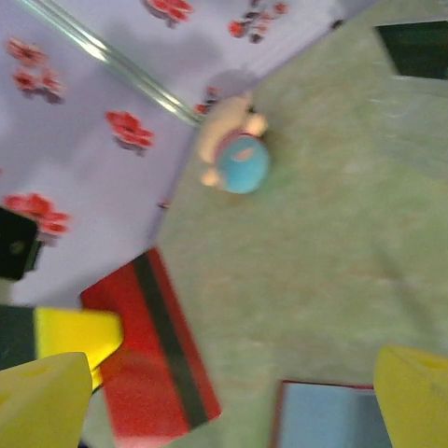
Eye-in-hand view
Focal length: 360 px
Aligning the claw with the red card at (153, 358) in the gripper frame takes 3.5 cm left and 5.3 cm down.
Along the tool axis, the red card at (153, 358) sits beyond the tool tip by 5.5 cm.
